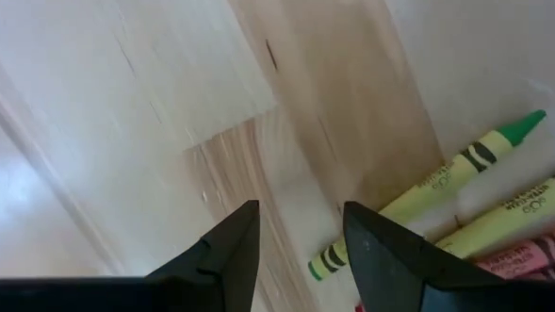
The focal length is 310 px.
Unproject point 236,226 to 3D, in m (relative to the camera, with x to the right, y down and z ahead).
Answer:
(-0.011, 0.019, 0.081)

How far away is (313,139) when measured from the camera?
107 millimetres

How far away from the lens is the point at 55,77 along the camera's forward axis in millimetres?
111

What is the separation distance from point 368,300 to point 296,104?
2.53 inches

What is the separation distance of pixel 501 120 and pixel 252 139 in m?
0.083

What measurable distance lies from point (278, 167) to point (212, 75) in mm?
39

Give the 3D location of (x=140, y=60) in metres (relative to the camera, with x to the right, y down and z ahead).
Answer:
(-0.048, -0.033, 0.106)

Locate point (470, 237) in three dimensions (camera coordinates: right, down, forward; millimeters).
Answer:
(67, 28, 106)

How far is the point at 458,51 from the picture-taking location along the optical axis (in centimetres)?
9.5

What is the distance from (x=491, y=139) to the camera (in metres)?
0.098

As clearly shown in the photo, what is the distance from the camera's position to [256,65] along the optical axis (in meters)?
0.102

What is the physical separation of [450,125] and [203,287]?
9.3cm

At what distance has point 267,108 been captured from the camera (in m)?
0.106

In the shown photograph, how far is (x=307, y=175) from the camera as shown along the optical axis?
0.111 metres

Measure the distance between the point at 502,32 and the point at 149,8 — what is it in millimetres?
111

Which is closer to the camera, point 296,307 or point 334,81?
point 334,81

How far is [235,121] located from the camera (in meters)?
0.108

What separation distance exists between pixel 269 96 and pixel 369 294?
2.69 inches

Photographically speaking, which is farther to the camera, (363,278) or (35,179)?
(35,179)

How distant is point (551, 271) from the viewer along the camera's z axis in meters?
0.105
